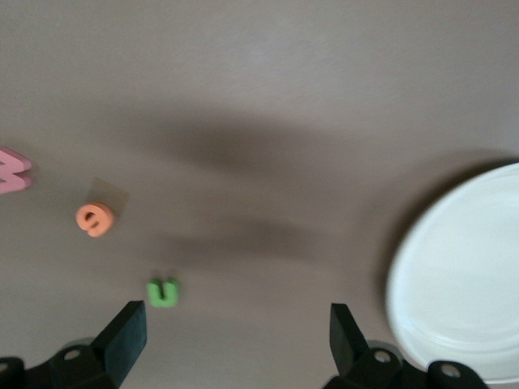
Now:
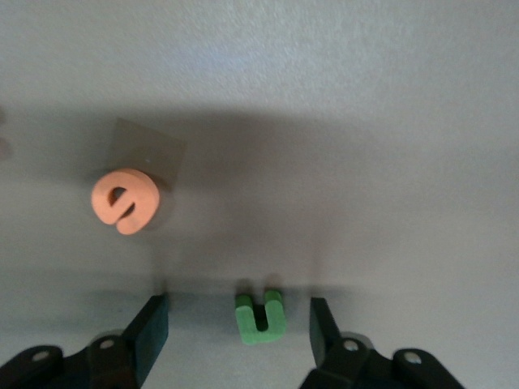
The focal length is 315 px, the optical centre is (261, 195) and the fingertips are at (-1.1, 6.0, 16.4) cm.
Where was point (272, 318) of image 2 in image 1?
[169, 294]
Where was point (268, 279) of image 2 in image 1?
[170, 271]
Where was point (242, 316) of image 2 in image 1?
[152, 289]
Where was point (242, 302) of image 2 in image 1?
[152, 282]
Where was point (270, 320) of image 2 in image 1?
[168, 295]
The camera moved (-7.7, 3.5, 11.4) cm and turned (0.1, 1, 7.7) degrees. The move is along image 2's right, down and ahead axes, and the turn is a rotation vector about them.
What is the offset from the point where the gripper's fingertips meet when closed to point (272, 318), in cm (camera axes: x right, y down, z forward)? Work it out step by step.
Same point in image 1: (169, 294)
Lens distortion: small
Corrected for the turn = (169, 294) rotated by (-0.1, -1, -7.7) degrees = (177, 307)
Parallax in x = 177 - 272 = -95 px
Pixels from centre = 177 - 261 = -84 px
Depth = (focal length × move right - pixels from centre × move ahead) / parallax = (315 × (-7.7) - (-84) × 11.4) / (-95) = (-2425.5 - (-957.6)) / (-95) = -1467.9 / (-95) = 15.5 cm
Right of the camera = (x - centre x) × depth / focal length = (272 - 261) × 15.5 / 315 = 0.5 cm
Down from the camera = (y - centre y) × depth / focal length = (318 - 195) × 15.5 / 315 = 6.1 cm
From the fingertips = (right, down, depth) - fingertips = (0.5, 6.1, 15.5) - (-1.1, 6.0, 16.4) = (1.6, 0.1, -0.9) cm
Between the fingers? yes
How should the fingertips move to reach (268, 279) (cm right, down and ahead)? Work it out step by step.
Same point in image 1: (170, 271)
Lens distortion: small
Corrected for the turn = (170, 271) rotated by (-0.1, -1, -7.7) degrees = (175, 284)
Parallax in x = 175 - 268 = -93 px
Pixels from centre = 175 - 261 = -86 px
Depth = (focal length × move right - pixels from centre × move ahead) / parallax = (315 × (-7.7) - (-86) × 11.4) / (-93) = (-2425.5 - (-980.4)) / (-93) = -1445.1 / (-93) = 15.5 cm
Right of the camera = (x - centre x) × depth / focal length = (268 - 261) × 15.5 / 315 = 0.3 cm
Down from the camera = (y - centre y) × depth / focal length = (279 - 195) × 15.5 / 315 = 4.1 cm
From the fingertips = (right, down, depth) - fingertips = (0.3, 4.1, 15.5) - (-1.1, 6.0, 16.4) = (1.4, -1.9, -0.9) cm
Between the fingers? no
